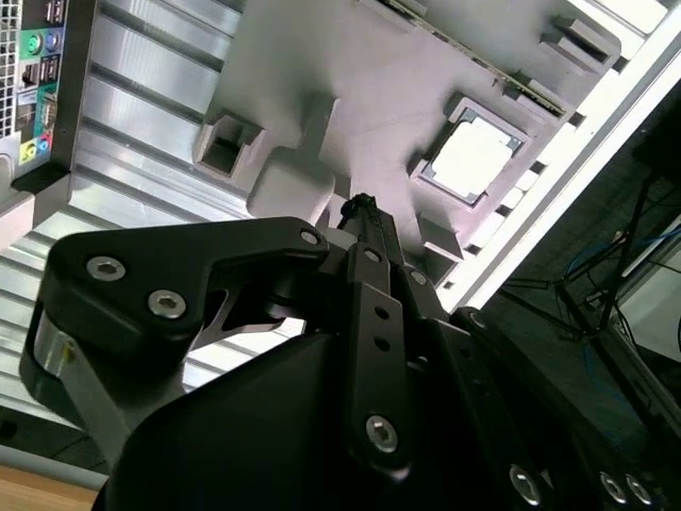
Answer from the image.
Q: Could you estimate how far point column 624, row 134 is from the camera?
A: 29.3 cm
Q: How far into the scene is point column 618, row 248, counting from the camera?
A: 116.7 cm
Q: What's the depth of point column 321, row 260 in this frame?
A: 11.5 cm
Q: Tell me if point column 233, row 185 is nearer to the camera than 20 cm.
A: no
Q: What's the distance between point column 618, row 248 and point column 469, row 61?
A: 114.5 cm
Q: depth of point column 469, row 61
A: 26.7 cm
